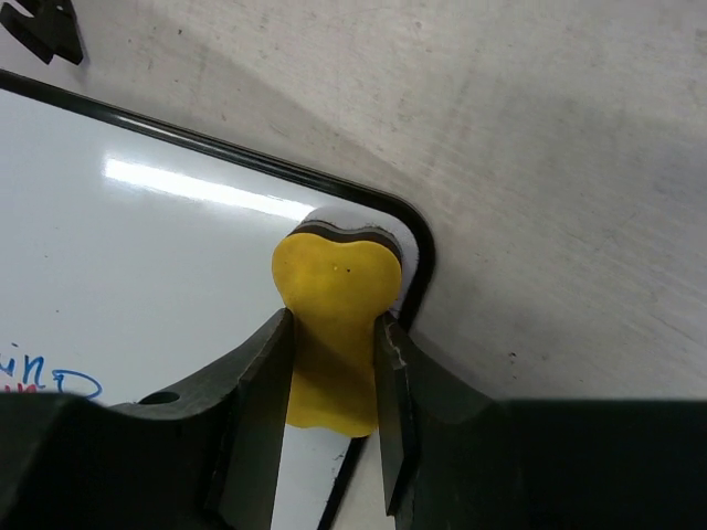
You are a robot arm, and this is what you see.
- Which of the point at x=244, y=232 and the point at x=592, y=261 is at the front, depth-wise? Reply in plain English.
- Looks like the point at x=592, y=261.
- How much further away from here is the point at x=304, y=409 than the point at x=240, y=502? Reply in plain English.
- Roughly 7.9 cm farther from the camera.
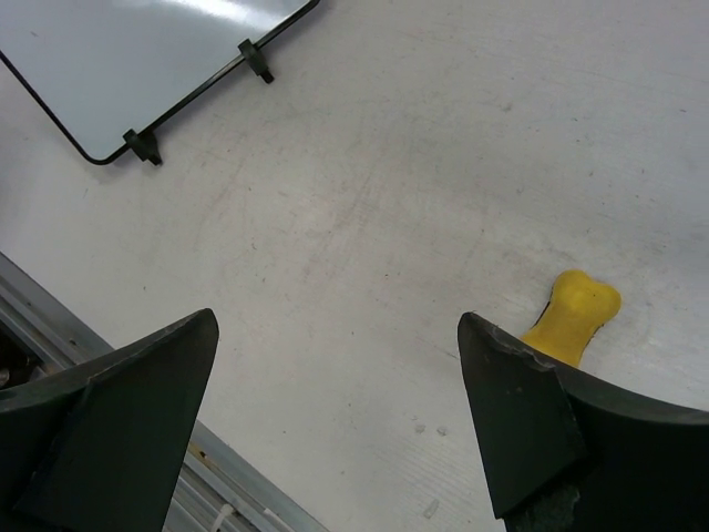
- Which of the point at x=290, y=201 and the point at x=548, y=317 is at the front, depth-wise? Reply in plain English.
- Looks like the point at x=548, y=317.
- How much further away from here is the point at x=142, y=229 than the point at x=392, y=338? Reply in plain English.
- Roughly 11.8 cm farther from the camera.
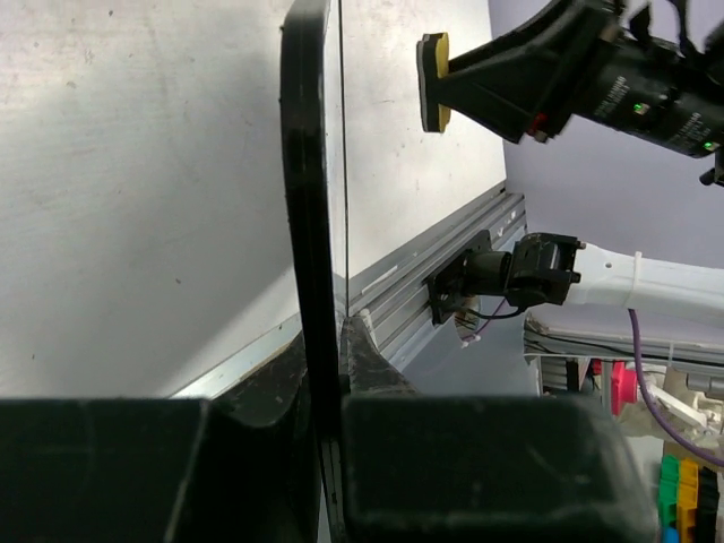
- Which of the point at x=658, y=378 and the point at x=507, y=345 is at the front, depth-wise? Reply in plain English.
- Looks like the point at x=507, y=345.
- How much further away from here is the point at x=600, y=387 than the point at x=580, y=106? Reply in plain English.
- Roughly 127.6 cm farther from the camera.
